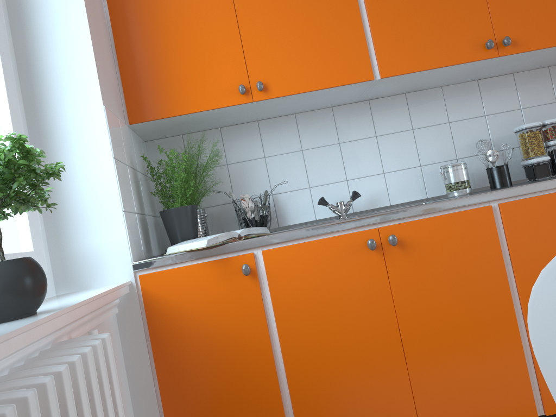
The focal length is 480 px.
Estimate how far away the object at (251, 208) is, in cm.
226.9
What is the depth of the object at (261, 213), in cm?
223.2
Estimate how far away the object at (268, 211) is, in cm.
222.9
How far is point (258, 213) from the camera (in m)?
2.208
